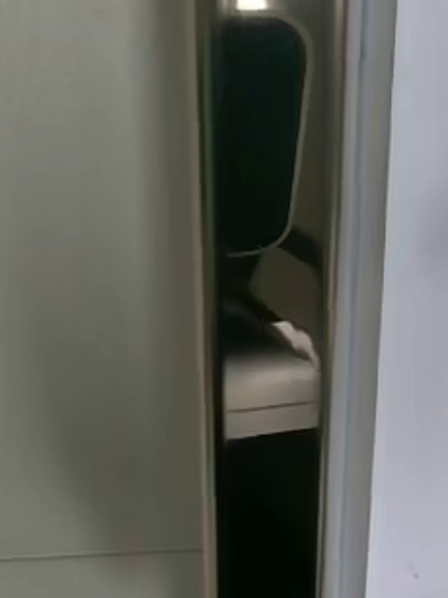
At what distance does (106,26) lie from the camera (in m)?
0.096

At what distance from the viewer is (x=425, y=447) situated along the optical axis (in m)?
0.112

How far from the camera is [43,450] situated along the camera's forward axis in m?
0.111

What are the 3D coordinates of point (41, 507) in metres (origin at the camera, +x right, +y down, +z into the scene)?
(-0.027, 0.031, 0.113)

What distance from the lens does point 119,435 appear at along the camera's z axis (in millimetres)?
111

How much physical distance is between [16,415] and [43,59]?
4.8cm

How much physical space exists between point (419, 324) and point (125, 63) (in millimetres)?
52

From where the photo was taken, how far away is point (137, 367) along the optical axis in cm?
10.8

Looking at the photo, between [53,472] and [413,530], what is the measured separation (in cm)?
5.6

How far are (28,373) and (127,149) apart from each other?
0.034 metres

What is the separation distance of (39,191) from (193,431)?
0.039m

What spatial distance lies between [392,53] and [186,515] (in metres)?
0.071

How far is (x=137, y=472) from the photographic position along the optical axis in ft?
0.369

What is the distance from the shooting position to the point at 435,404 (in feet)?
0.363

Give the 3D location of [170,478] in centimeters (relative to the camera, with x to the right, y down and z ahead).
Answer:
(-0.8, 2.7, 11.3)

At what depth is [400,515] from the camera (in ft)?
0.378

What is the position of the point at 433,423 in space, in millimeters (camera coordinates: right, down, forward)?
(31, 19, 111)

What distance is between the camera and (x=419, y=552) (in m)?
0.117
